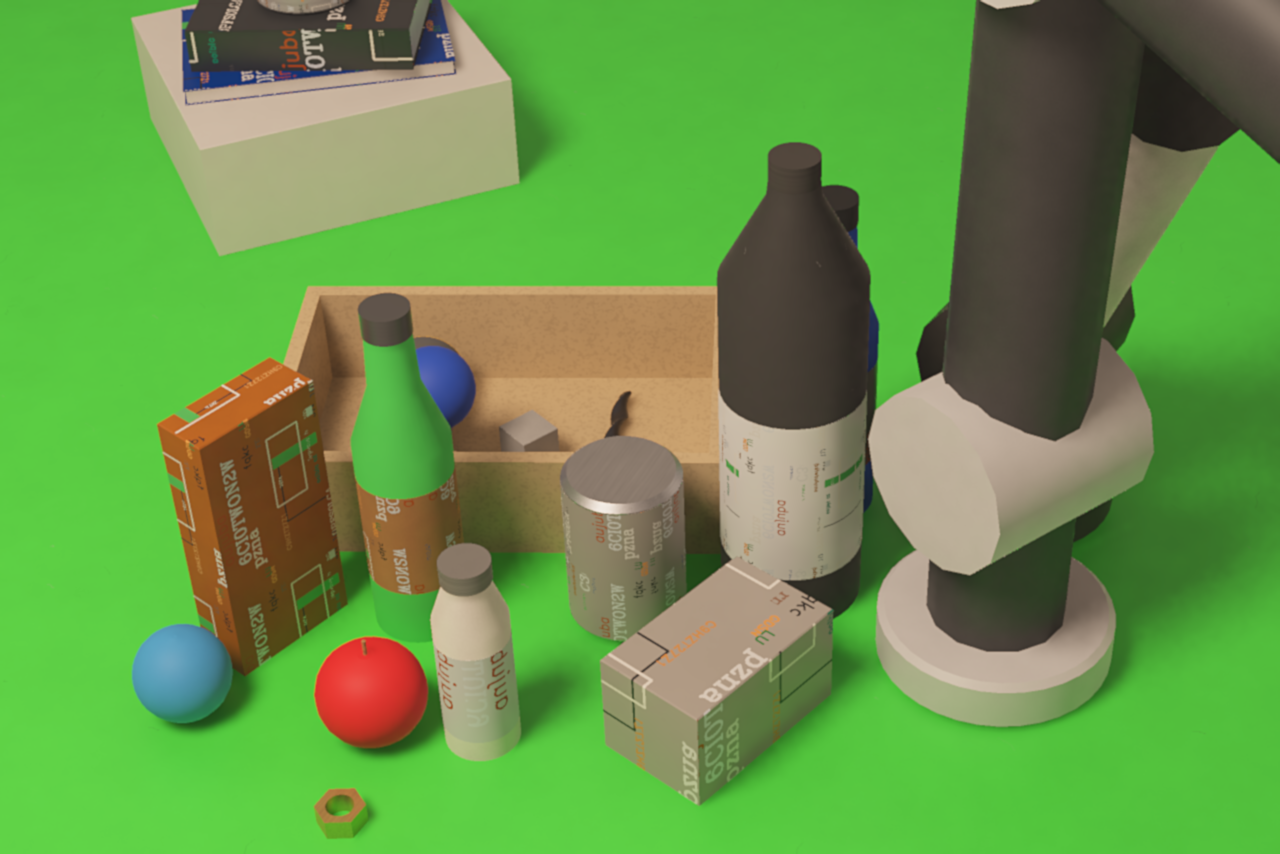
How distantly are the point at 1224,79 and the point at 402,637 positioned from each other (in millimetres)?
643

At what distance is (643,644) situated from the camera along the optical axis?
4.008 feet

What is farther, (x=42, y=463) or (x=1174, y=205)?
(x=42, y=463)

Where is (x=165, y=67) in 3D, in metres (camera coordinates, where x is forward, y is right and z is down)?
(1.746, -0.387, -0.293)

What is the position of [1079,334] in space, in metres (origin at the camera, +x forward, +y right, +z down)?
(1.124, 0.230, -0.049)

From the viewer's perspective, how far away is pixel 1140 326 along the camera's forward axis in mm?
1575

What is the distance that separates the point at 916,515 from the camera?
47.79 inches

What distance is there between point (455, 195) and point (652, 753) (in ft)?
2.190

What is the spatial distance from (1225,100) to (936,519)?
1.160ft

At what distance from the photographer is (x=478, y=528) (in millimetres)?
1386

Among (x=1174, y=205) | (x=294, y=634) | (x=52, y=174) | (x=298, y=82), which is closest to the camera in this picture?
(x=1174, y=205)

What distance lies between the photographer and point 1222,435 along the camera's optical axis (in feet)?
4.818

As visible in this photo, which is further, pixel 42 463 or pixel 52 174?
pixel 52 174

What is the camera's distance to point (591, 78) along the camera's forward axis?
75.23 inches

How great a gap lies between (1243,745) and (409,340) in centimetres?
53.4

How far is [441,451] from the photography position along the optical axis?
1.258 metres

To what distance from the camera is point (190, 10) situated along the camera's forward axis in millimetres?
1799
